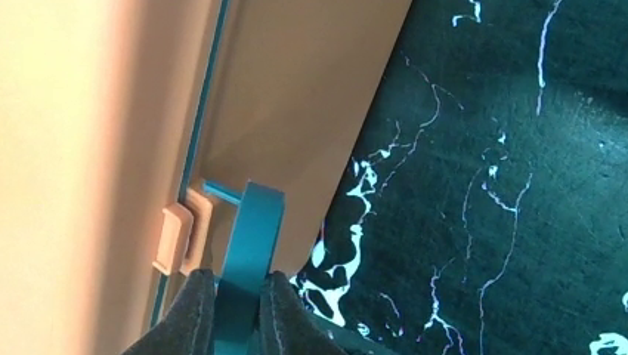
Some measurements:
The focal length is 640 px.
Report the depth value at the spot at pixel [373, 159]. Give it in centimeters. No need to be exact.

28

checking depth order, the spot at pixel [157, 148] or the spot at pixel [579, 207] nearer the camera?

spot at pixel [157, 148]

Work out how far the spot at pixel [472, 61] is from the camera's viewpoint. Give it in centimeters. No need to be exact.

24

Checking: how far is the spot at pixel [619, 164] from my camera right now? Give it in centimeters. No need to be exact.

23

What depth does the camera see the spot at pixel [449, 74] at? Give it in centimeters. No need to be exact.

25

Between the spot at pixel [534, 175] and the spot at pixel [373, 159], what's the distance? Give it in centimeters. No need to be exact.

7

